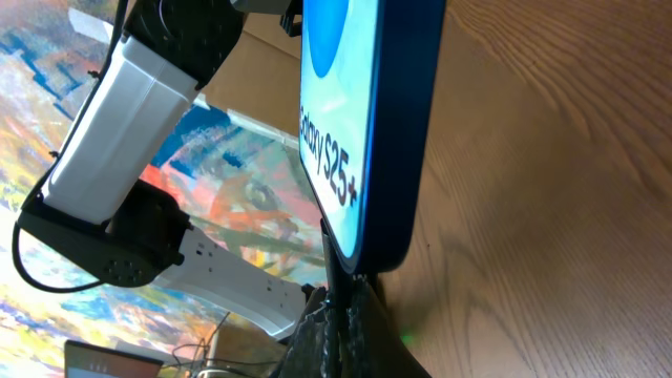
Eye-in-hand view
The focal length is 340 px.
<question>Work out how far the point at x=525, y=352 is from the camera's viewpoint.</question>
<answer>34.3 cm</answer>
<question>Which has more distance from the camera: the point at x=456, y=302 or the point at x=125, y=245?</question>
<answer>the point at x=456, y=302</answer>
<question>Relative to the camera, is the point at x=431, y=180 nearer than the point at x=37, y=158?</question>
<answer>yes</answer>
